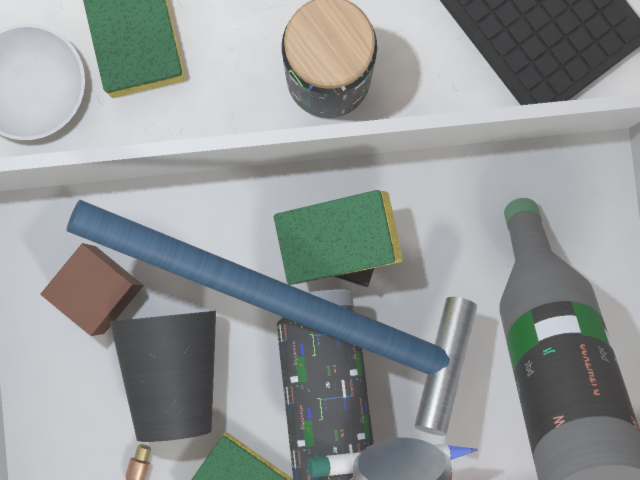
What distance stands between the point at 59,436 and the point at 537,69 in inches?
20.96

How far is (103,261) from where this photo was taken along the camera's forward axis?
0.887 meters

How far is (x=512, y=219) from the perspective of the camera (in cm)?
91.3

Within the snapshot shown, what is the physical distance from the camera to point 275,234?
3.095 ft

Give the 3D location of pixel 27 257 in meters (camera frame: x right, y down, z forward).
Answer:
(-0.260, 0.016, 0.943)

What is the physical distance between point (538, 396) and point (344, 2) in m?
0.331

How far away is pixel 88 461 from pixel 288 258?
0.858 feet

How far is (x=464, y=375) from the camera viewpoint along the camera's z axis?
0.936 metres

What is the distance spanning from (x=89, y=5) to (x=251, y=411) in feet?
1.257

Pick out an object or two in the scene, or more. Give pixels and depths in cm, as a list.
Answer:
- cube (91, 289): 88.5 cm
- bottle (564, 363): 75.1 cm

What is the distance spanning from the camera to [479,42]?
0.941m

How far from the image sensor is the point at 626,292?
3.083ft

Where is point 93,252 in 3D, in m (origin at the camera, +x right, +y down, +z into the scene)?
(-0.190, 0.010, 0.888)

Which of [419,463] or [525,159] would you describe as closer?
[419,463]

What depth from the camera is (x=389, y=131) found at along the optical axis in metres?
0.830

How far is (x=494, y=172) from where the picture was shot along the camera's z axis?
0.946 m

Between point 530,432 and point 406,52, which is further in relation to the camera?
point 406,52

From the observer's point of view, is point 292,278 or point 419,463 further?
point 292,278
